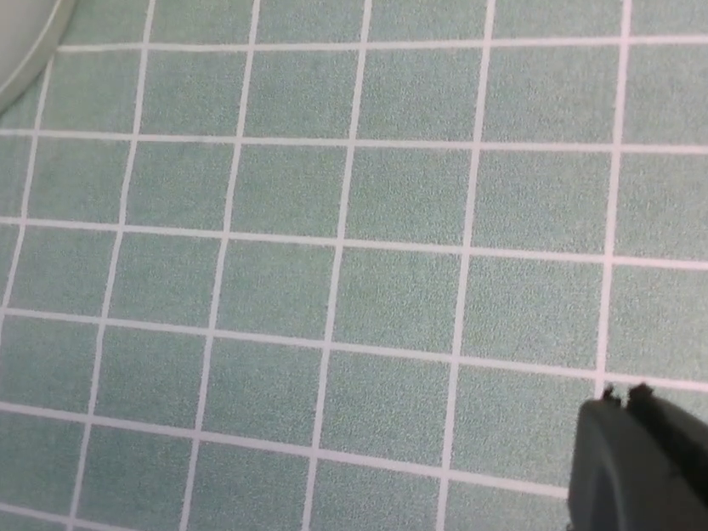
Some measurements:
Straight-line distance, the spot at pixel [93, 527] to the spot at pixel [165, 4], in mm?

Roughly 222 millimetres

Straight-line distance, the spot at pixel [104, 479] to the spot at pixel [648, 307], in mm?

Roughly 216 millimetres

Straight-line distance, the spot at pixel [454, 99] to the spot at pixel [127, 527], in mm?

Roughly 209 millimetres

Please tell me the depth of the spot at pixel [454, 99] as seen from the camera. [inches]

Roughly 11.6 inches

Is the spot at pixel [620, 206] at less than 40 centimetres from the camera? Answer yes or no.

Yes

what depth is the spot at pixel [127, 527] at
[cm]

Roughly 30.0 centimetres

